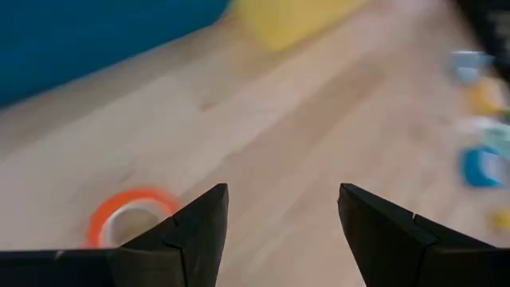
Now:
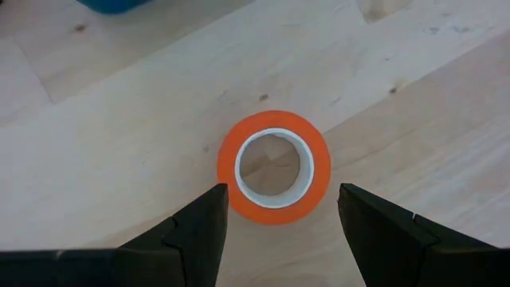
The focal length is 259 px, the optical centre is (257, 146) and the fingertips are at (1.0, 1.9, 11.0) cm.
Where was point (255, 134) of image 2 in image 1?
[120, 210]
